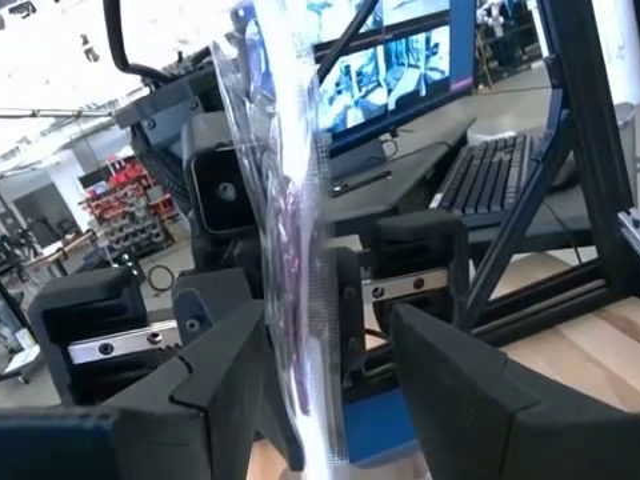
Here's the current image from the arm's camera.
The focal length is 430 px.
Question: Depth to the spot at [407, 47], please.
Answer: 94 cm or so.

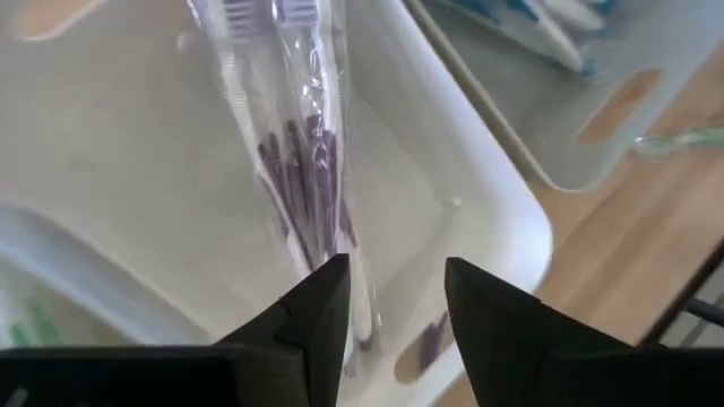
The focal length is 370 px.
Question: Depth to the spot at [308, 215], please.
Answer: 15 cm or so.

